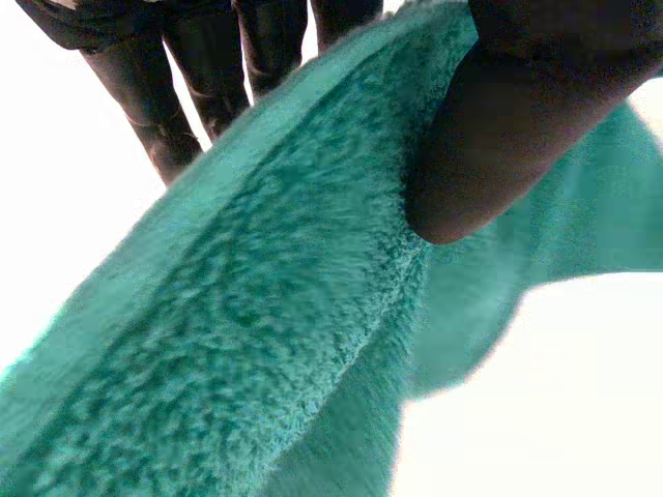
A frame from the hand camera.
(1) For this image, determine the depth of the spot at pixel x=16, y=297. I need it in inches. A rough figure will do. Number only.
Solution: 20
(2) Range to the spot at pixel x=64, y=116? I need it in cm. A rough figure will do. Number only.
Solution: 61
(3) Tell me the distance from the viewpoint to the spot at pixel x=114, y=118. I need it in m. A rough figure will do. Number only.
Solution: 0.64
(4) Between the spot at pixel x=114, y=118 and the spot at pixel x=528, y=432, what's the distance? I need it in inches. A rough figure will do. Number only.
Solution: 29
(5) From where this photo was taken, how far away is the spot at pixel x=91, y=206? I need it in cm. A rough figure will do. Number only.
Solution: 58
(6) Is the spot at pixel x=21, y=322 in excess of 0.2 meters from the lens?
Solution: Yes
